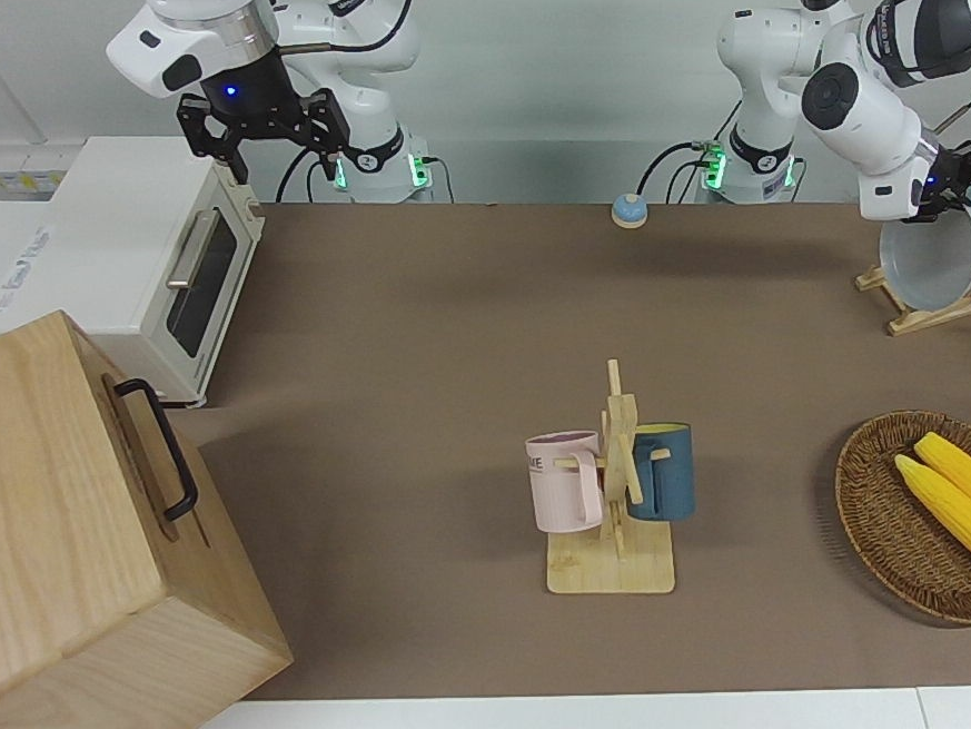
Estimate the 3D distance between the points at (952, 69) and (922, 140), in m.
0.088
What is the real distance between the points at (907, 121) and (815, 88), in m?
0.117
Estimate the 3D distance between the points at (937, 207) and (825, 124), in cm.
29.8
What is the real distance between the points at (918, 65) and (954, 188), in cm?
23.7
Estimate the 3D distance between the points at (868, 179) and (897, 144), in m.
0.071
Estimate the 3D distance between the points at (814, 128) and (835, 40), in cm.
11.6
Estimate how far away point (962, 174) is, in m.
0.928
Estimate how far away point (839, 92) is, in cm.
74.3
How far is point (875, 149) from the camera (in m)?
0.780
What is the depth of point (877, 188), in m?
0.843
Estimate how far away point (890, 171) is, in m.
0.820
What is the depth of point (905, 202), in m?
0.818
